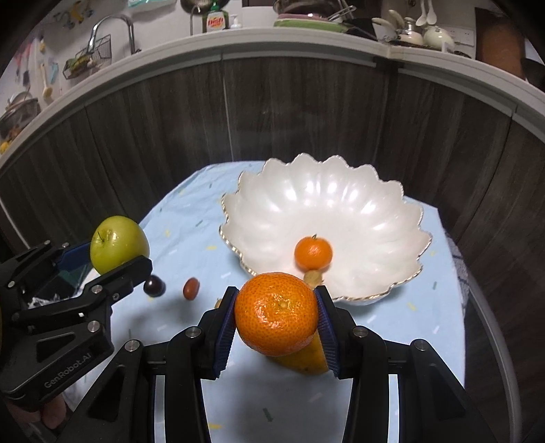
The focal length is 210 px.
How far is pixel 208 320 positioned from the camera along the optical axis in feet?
0.28

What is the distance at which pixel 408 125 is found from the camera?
1.413ft

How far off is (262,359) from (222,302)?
140 millimetres

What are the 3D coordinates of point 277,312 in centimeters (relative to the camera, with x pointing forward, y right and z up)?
(9.0, 0.2, -4.1)

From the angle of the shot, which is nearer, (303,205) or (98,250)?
(98,250)

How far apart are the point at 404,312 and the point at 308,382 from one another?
148 millimetres

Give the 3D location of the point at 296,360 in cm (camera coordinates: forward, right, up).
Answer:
(16.6, 2.2, -12.8)

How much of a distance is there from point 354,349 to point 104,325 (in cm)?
11.2

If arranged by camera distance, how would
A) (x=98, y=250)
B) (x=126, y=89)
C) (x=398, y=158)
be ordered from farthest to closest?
(x=398, y=158) → (x=126, y=89) → (x=98, y=250)

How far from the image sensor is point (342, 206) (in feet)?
1.19

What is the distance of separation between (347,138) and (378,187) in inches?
11.90

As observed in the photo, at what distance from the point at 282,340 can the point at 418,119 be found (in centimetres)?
55.6

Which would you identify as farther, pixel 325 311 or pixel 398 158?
pixel 398 158

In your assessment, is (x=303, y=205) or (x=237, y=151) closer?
(x=303, y=205)

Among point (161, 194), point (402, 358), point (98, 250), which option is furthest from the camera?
point (161, 194)

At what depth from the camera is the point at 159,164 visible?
1.728 feet

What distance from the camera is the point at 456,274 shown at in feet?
0.76

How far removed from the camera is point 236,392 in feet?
0.53

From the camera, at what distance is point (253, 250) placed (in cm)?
28.2

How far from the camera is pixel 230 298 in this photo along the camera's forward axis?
4.10 inches

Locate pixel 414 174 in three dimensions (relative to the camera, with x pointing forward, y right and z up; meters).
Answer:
(0.451, 0.364, 0.128)

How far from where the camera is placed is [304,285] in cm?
10.3

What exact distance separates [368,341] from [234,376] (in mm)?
175
